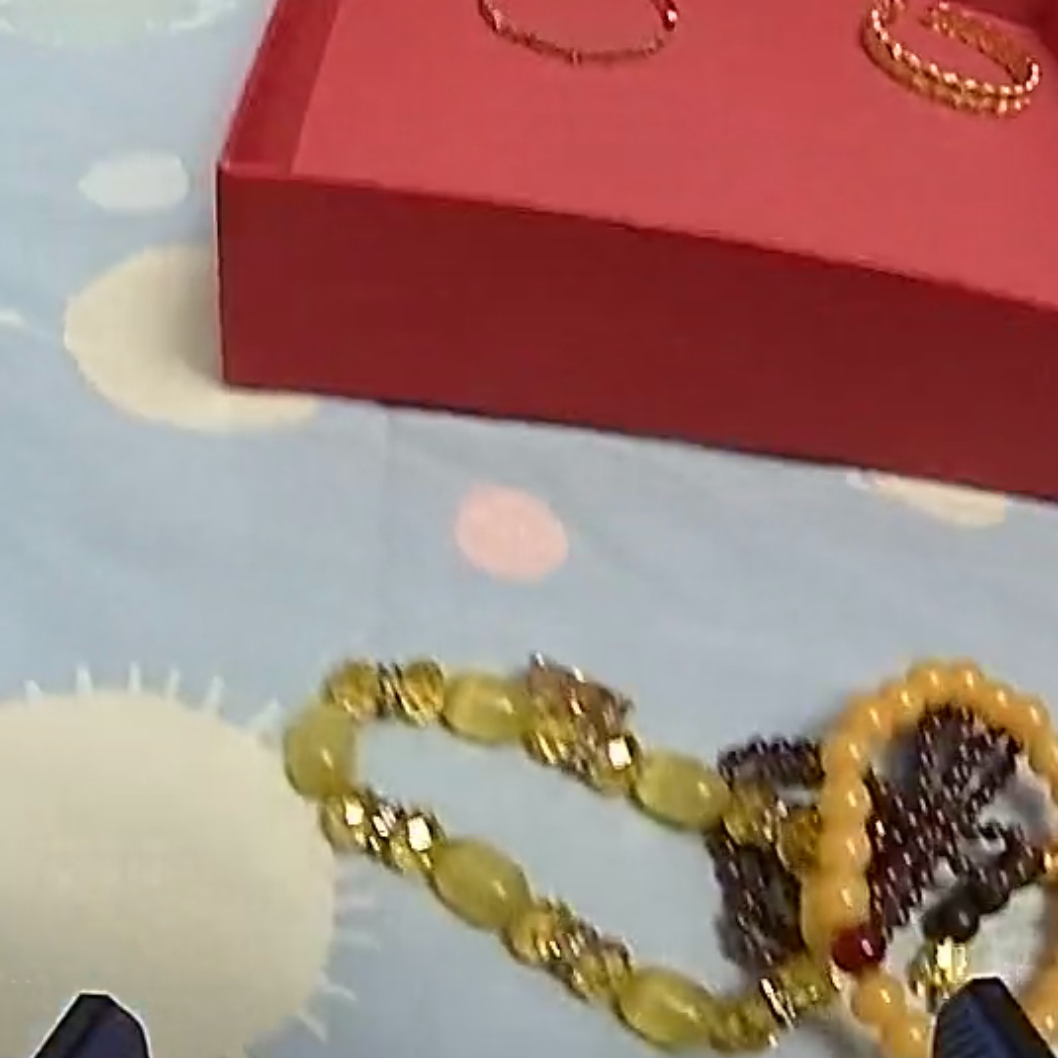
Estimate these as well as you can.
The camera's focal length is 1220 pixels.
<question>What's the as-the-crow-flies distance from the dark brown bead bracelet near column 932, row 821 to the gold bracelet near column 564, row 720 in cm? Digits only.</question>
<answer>6.0</answer>
